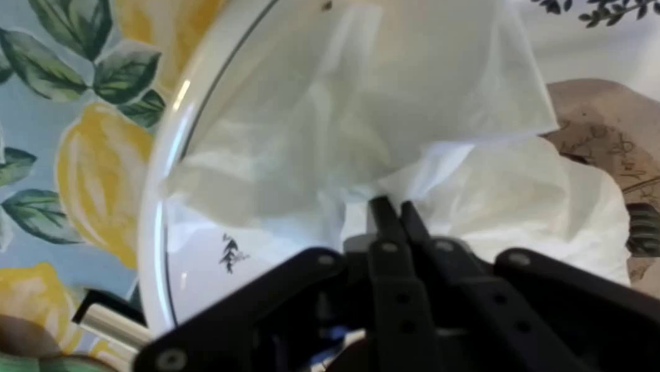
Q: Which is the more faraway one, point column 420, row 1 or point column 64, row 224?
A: Point column 64, row 224 is more distant.
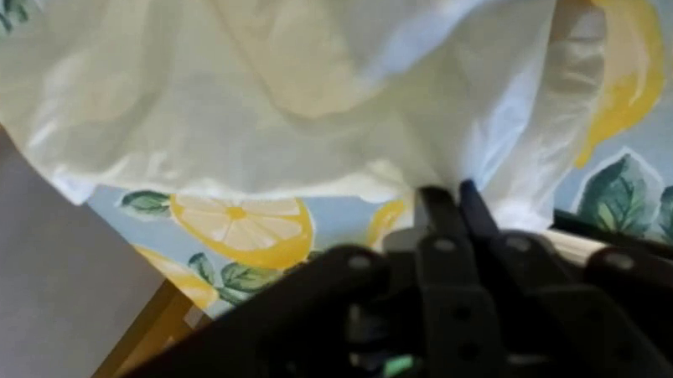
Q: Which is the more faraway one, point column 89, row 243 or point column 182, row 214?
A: Point column 89, row 243 is more distant.
